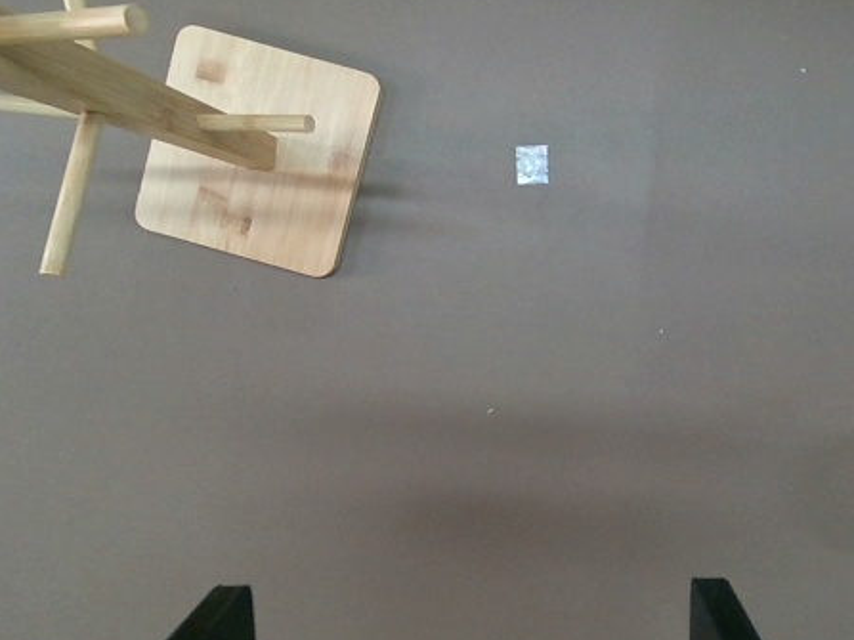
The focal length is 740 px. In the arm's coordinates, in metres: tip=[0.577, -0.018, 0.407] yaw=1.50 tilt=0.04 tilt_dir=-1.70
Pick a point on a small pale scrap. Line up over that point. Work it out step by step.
Small pale scrap: pixel (532, 165)
Going straight down, the gripper lands at: (532, 354)
Error right in the picture: about 0.002 m
Error up in the picture: about 0.145 m
Picture right, in the arm's axes = (cos(yaw), sin(yaw)) = (cos(1.50), sin(1.50)) = (0.071, 0.997)
Picture up, in the arm's axes = (-sin(yaw), cos(yaw)) = (-0.997, 0.071)
Move = error right * picture right + error up * picture up = 0.002 * (0.071, 0.997) + 0.145 * (-0.997, 0.071) = (-0.144, 0.012) m
New position = tip + move = (0.577, -0.018) + (-0.144, 0.012) = (0.433, -0.006) m
Distance to move = sqrt((-0.144)^2 + 0.012^2) = 0.144 m
Lined up to begin with (within 0.02 m)? 0.144 >= 0.02, so no
